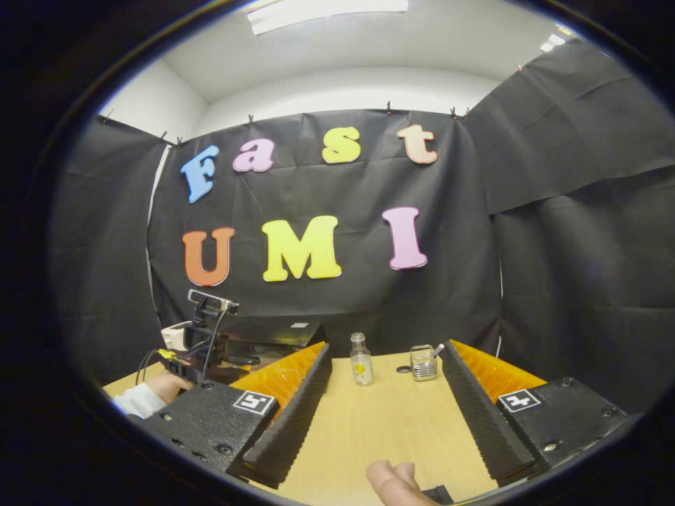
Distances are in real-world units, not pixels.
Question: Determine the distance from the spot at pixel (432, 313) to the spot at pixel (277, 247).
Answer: 73.5 centimeters

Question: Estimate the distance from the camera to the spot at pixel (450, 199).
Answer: 90.4 centimeters

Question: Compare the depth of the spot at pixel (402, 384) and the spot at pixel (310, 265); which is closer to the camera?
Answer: the spot at pixel (402, 384)

